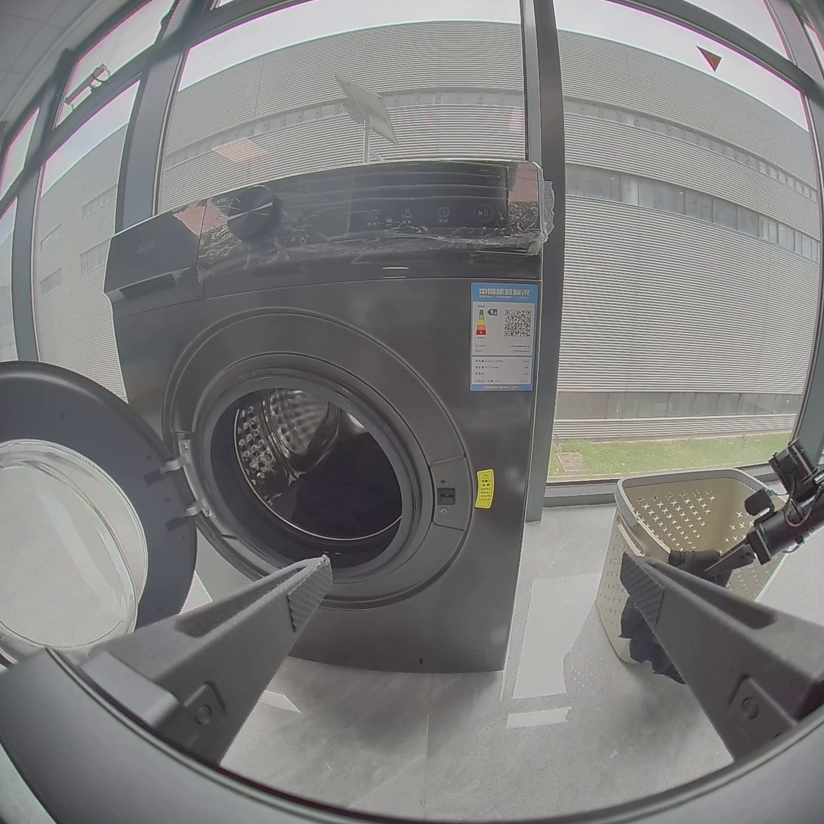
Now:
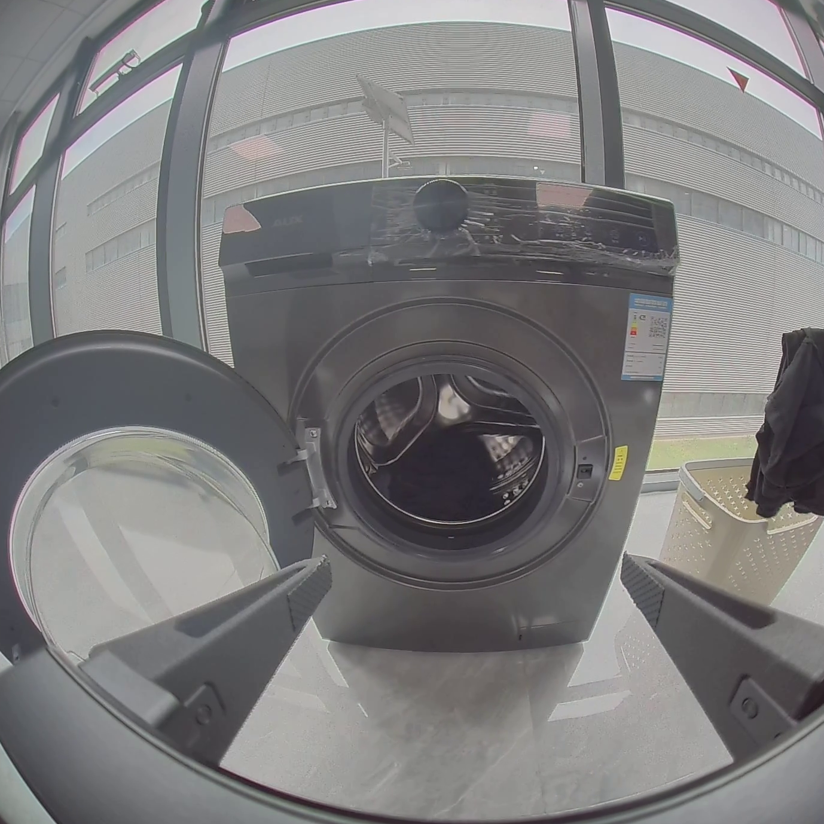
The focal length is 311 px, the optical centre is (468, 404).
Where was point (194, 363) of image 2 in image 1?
[67, 385]
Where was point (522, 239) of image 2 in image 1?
[329, 235]
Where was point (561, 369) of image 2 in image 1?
[395, 380]
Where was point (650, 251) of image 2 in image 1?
[495, 227]
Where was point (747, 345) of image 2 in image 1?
[721, 343]
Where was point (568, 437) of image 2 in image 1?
[420, 457]
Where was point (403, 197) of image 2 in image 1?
[228, 210]
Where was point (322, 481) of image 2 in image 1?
[199, 490]
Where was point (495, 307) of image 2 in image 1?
[312, 314]
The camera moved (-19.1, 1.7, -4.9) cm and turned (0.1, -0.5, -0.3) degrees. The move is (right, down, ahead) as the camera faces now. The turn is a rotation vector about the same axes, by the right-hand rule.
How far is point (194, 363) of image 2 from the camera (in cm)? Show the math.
Same point in image 1: (67, 385)
Lens distortion: too large to triangulate
Estimated depth ≈ 24.4 cm
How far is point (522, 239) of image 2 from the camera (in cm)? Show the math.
Same point in image 1: (329, 235)
Lens distortion: too large to triangulate
Estimated depth ≈ 31.6 cm
